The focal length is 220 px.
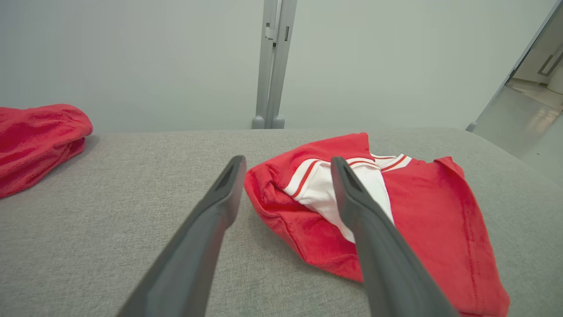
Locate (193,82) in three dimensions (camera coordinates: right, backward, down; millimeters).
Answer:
(-235, -573, -184)

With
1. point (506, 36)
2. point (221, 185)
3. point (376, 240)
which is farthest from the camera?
point (506, 36)

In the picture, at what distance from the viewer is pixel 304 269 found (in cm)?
18.9

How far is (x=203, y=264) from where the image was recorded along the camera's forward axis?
0.204ft

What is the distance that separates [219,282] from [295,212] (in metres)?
0.084

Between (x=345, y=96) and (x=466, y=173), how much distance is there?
43.5 centimetres

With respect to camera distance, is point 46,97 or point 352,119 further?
point 352,119

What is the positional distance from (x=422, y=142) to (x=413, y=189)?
241 millimetres

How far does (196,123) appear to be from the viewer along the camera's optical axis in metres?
0.646

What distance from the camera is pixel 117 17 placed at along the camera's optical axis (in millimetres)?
450

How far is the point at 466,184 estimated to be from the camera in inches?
8.98

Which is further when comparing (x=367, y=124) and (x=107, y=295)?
(x=367, y=124)

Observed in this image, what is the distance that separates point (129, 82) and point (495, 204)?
2.566 ft

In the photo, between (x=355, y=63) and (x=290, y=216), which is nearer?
(x=290, y=216)

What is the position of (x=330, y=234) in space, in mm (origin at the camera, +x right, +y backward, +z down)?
(47, -201, 78)

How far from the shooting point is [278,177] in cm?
17.9

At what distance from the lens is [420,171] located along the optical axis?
264 mm

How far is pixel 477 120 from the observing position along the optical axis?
37.38 inches

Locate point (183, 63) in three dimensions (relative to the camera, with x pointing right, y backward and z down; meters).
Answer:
(-0.249, -0.539, -0.222)

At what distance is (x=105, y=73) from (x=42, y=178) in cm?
39.2

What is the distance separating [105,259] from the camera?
0.172m

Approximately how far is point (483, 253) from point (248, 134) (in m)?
0.324

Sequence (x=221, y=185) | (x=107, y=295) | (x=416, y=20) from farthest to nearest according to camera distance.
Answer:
(x=416, y=20)
(x=107, y=295)
(x=221, y=185)
